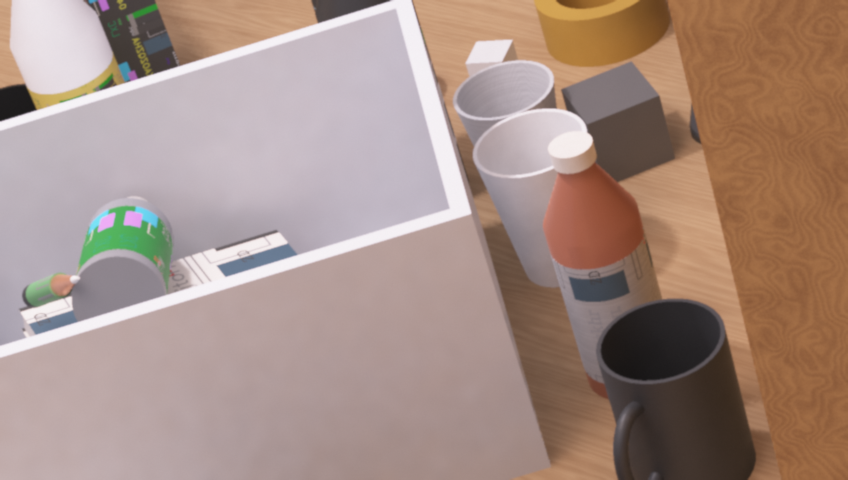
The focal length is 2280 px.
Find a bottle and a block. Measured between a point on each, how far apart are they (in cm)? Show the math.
Bottle: at (123, 258), depth ≈ 155.1 cm
Block: at (622, 120), depth ≈ 178.4 cm
Offset in the image plane ≈ 37.6 cm
Depth offset = 178.4 - 155.1 = 23.3 cm
Distance = √(offset in the image plane² + depth offset²) = √(37.6² + 23.3²) = 44.2 cm
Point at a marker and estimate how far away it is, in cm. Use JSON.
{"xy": [48, 290], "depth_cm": 156.7}
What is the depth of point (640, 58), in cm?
195.1
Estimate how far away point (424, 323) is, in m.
1.48
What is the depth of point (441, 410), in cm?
152.2
